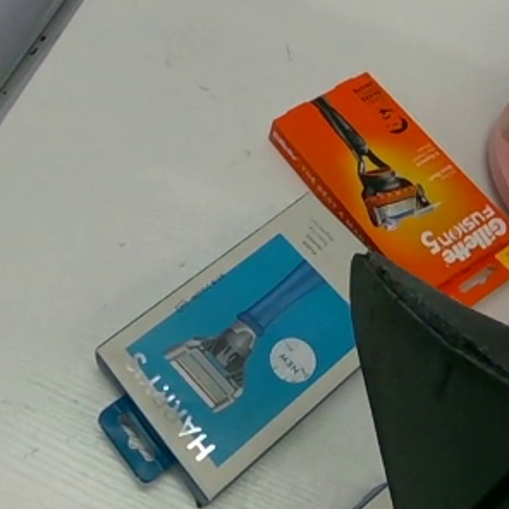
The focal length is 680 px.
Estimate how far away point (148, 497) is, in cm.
40.8
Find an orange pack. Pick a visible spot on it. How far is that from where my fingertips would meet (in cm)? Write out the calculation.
Where the fingertips would meet: at (173, 263), depth ≈ 14.9 cm
Orange pack: at (349, 141), depth ≈ 52.2 cm
Ahead = object depth − fingertip depth = 52.2 − 14.9 = 37.3 cm
Right of the fingertips ≈ 12.4 cm
Down from the fingertips ≈ -5.0 cm
Total distance = √(ahead² + right² + down²) = √(37.3² + 12.4² + (-5.0)²) = 39.6 cm
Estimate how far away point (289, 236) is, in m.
0.466
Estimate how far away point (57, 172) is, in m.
0.522
